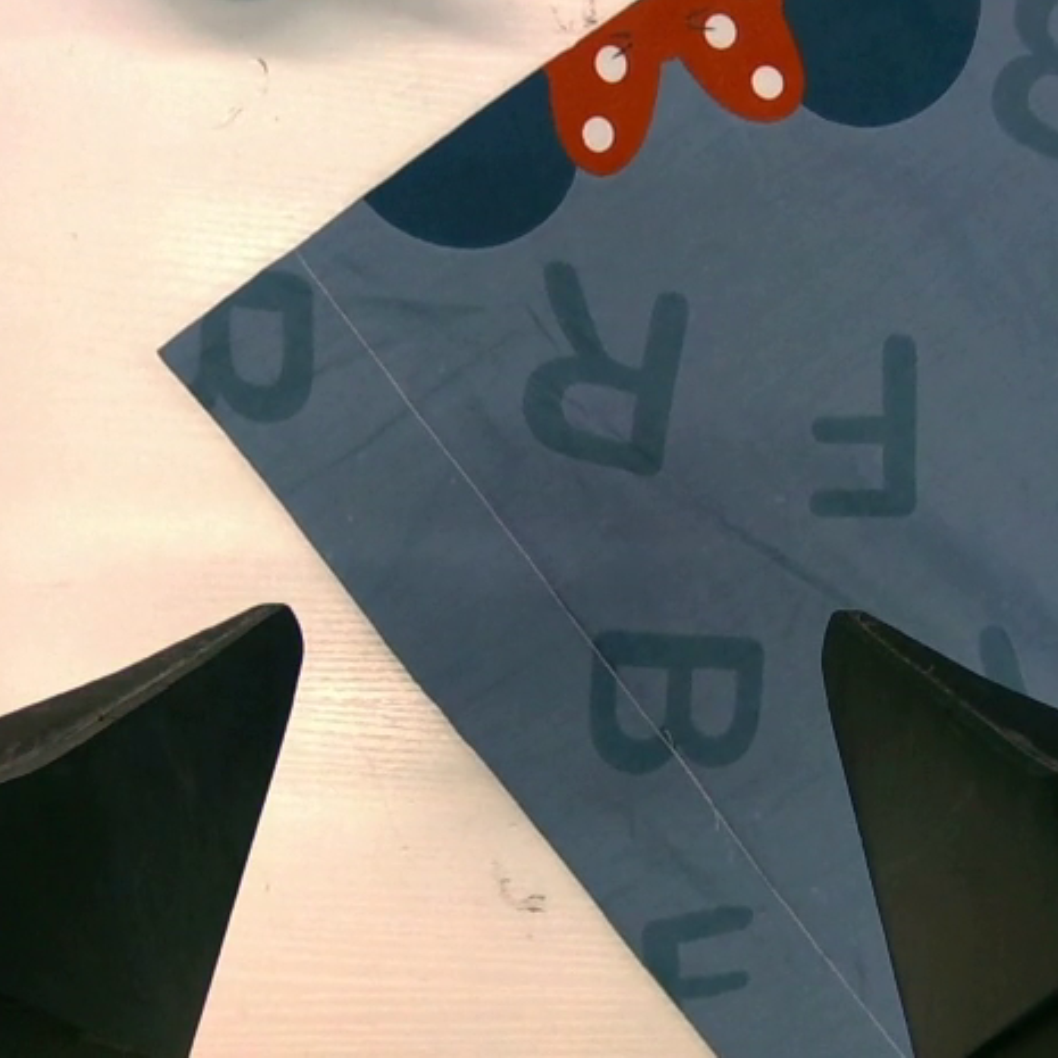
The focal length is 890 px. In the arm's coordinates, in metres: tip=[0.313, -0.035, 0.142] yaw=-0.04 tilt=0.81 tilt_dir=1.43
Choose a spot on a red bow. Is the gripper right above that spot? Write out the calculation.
Red bow: pixel (722, 21)
Going straight down, the gripper lands at: (530, 550)
Gap right in the picture ≈ 0.056 m
Gap up in the picture ≈ 0.157 m
Picture right, in the arm's axes = (cos(yaw), sin(yaw)) = (cos(-0.04), sin(-0.04)) = (0.999, -0.040)
Picture up, in the arm's axes = (-sin(yaw), cos(yaw)) = (0.040, 0.999)
Move = gap right × picture right + gap up × picture up = 0.056 × (0.999, -0.040) + 0.157 × (0.040, 0.999) = (0.062, 0.155) m
New position = tip + move = (0.313, -0.035) + (0.062, 0.155) = (0.375, 0.120) m
Length of the move = √(0.062² + 0.155²) = 0.167 m
Lined up (within 0.02 m)? 0.167 ≥ 0.02, so no
